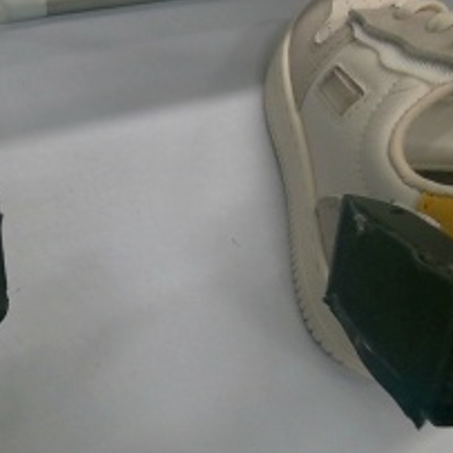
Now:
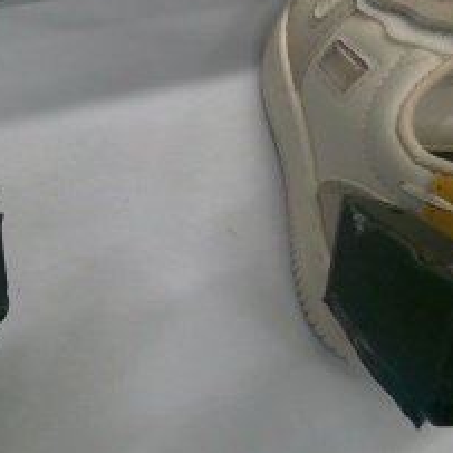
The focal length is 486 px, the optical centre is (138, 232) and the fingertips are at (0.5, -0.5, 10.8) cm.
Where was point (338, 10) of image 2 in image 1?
[336, 36]
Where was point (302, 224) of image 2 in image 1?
[302, 236]
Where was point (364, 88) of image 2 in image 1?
[360, 112]
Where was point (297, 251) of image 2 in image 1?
[297, 261]
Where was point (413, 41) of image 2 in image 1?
[405, 70]
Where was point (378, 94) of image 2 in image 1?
[372, 118]
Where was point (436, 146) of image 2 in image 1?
[427, 165]
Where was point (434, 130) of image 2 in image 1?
[424, 151]
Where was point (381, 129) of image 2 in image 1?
[374, 151]
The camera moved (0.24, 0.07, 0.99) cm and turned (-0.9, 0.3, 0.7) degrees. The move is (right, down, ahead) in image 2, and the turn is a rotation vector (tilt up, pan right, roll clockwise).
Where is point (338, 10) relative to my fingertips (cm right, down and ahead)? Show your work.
Match in image 1: (336, 36)
Lens distortion: small
With the camera's turn undone = (336, 36) rotated by (0.9, -0.3, -0.7) degrees = (332, 25)
Shift in y = 25 − 10 = 15 px
Pixels from centre = 25 − 232 = -207 px
Depth = (focal length × move down − pixels from centre × move ahead) / shift = (486 × 0.07 − (-207) × 0.99) / 15 = (34.02 − (-204.93)) / 15 = 238.95 / 15 = 15.9 cm
Right of the camera = (x − centre x) × depth / focal length = (338 − 138) × 15.9 / 486 = 6.5 cm
Down from the camera = (y − centre y) × depth / focal length = (10 − 232) × 15.9 / 486 = -7.3 cm
From the fingertips = (right, down, depth) − fingertips = (6.5, -7.3, 15.9) − (0.5, -0.5, 10.8) = (6.0, -6.8, 5.1) cm
Between the fingers? no
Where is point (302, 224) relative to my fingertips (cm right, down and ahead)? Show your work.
Match in image 1: (302, 236)
Lens distortion: small
With the camera's turn undone = (302, 236) rotated by (0.9, -0.3, -0.7) degrees = (299, 226)
Shift in x = 299 − 302 = -3 px, too small to triangulate
Depth by eye ≈ 14.5 cm
Right of the camera = (x − centre x) × depth / focal length = (302 − 138) × 14.5 / 486 = 4.9 cm
Down from the camera = (y − centre y) × depth / focal length = (224 − 232) × 14.5 / 486 = -0.2 cm
From the fingertips = (right, down, depth) − fingertips = (4.9, -0.2, 14.5) − (0.5, -0.5, 10.8) = (4.4, 0.3, 3.7) cm
Between the fingers? no
